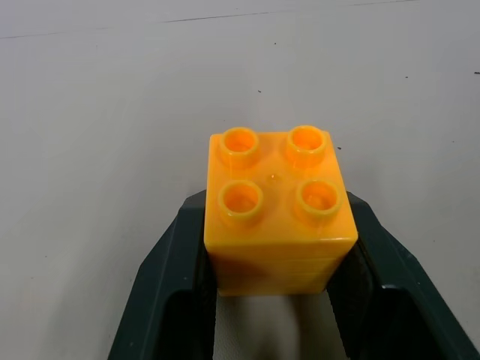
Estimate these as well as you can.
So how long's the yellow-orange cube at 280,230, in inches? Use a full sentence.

The actual length of the yellow-orange cube at 280,230 is close to 1.8 in.

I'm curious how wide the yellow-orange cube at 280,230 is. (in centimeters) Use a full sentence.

The physical width of the yellow-orange cube at 280,230 comes out to 3.2 cm.

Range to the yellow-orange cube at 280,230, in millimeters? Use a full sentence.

The yellow-orange cube at 280,230 sits 63 mm from the camera.

